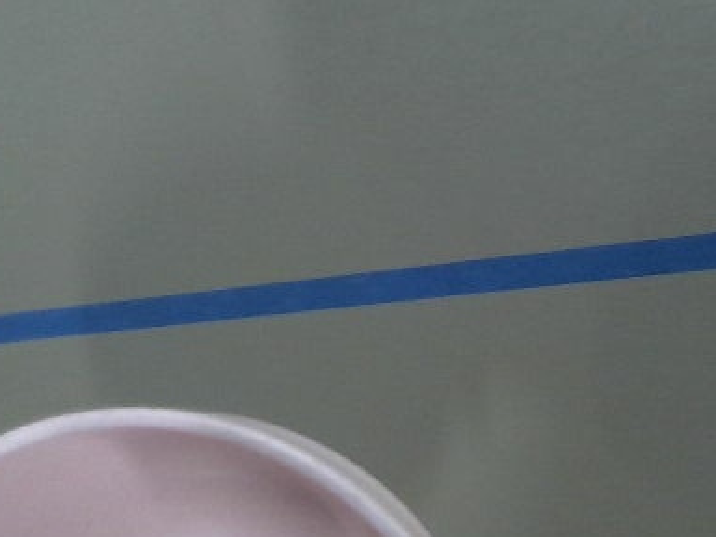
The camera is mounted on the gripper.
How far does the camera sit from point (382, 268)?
10.2in
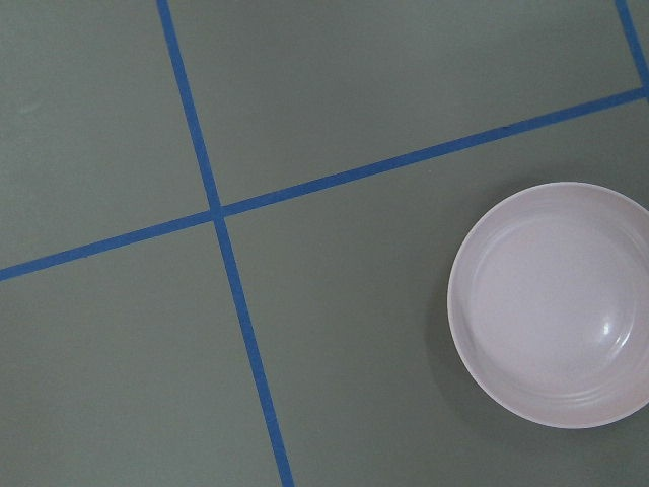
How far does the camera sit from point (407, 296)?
16.4in
